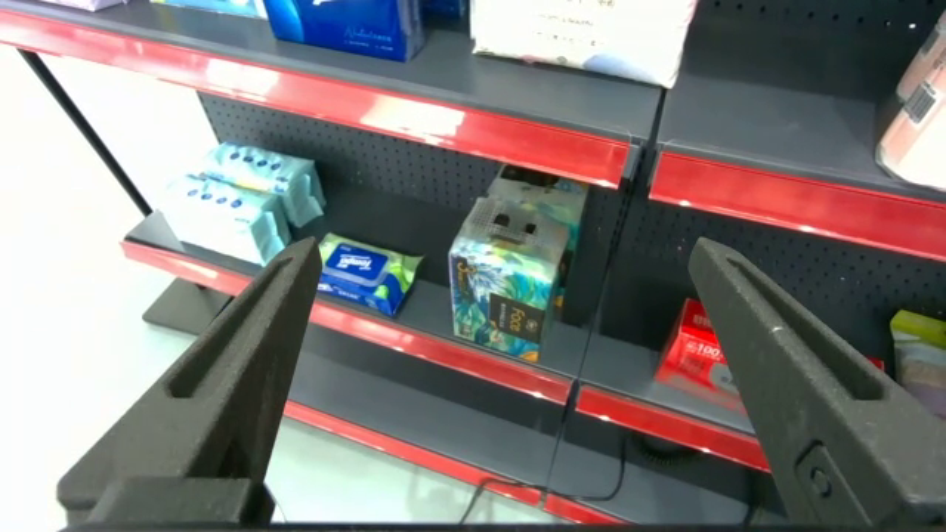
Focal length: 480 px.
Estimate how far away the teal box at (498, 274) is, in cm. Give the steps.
Real span ≈ 13.4 cm
Endpoints: (450, 259), (553, 292)
Apparent span = sqrt((553 - 450)^2 + (292 - 259)^2) = 108 px
Depth = focal length * real span / apparent span = 480 * 13.4 / 108 = 59.6 cm
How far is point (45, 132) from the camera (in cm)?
171.4
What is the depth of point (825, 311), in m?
0.77
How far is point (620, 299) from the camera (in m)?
0.79
